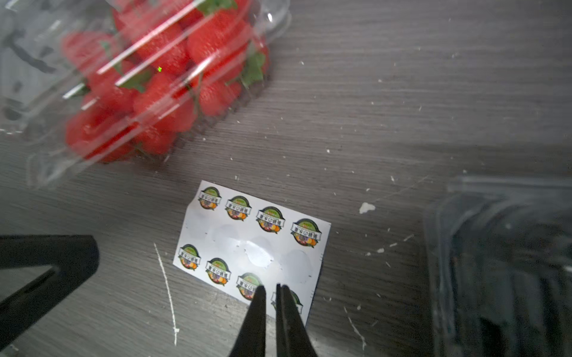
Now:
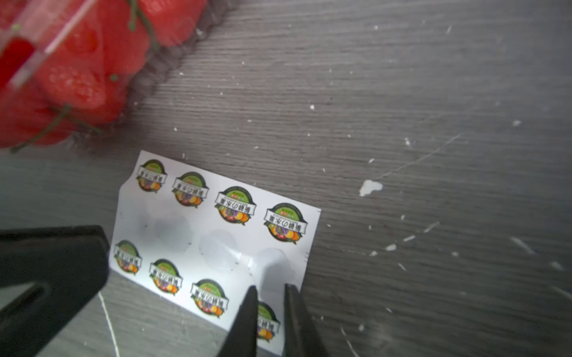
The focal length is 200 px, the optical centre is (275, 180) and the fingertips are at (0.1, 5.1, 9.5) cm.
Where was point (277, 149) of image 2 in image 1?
[303, 177]
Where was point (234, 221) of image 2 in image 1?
[269, 230]
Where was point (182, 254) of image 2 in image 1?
[231, 254]
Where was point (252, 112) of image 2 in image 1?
[286, 151]
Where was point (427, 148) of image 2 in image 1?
[405, 184]
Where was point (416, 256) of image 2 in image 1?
[398, 258]
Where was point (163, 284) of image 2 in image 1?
[215, 277]
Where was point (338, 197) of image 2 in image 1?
[344, 213]
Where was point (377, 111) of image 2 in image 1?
[372, 157]
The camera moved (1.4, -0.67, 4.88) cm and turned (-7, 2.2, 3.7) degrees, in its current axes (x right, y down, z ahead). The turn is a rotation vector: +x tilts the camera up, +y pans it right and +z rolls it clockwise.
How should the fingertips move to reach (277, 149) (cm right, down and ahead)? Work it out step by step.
In image 1: (303, 177)
Lens distortion: small
With the camera's turn undone = (303, 177) rotated by (7, -2.2, -3.7) degrees = (294, 151)
Disparity in x = 294 − 277 = 17 px
Pixels from centre = 294 − 275 = 19 px
Depth = (focal length × move right − pixels from centre × move ahead) / disparity = (200 × 1.4 − 19 × 4.88) / 17 = (280 − 92.72) / 17 = 187.28 / 17 = 11.0 cm
Right of the camera = (x − centre x) × depth / focal length = (277 − 275) × 11.0 / 200 = 0.1 cm
Down from the camera = (y − centre y) × depth / focal length = (149 − 180) × 11.0 / 200 = -1.7 cm
Offset = (right, down, depth) − fingertips = (0.1, -1.7, 11.0) − (0.1, 5.1, 9.5) = (0.0, -6.8, 1.5) cm
Between the fingers? no
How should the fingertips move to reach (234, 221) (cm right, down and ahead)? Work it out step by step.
In image 1: (269, 230)
Lens distortion: small
With the camera's turn undone = (269, 230) rotated by (7, -2.2, -3.7) degrees = (264, 205)
Disparity in x = 264 − 234 = 30 px
Pixels from centre = 264 − 275 = -11 px
Depth = (focal length × move right − pixels from centre × move ahead) / disparity = (200 × 1.4 − (-11) × 4.88) / 30 = (280 − (-53.68)) / 30 = 333.68 / 30 = 11.1 cm
Right of the camera ≈ -2.3 cm
Down from the camera ≈ 2.1 cm
Offset = (right, down, depth) − fingertips = (-2.3, 2.1, 11.1) − (0.1, 5.1, 9.5) = (-2.4, -3.0, 1.6) cm
Between the fingers? no
